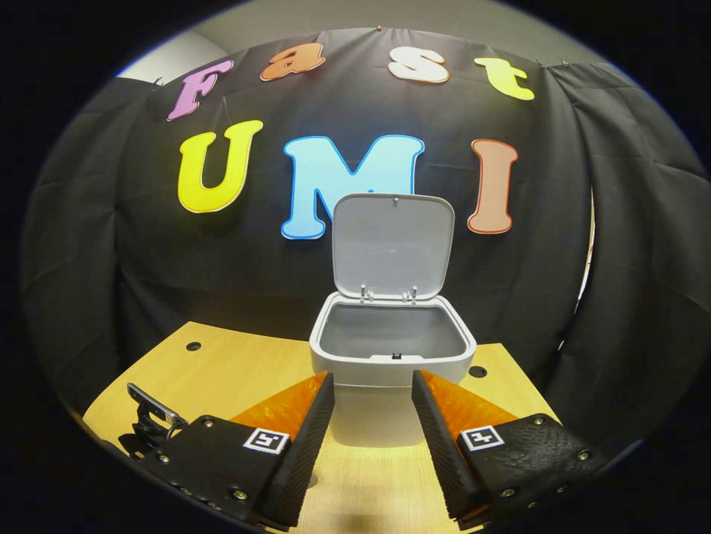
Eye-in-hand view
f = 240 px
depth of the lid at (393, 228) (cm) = 35.1
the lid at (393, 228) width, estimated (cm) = 18.6
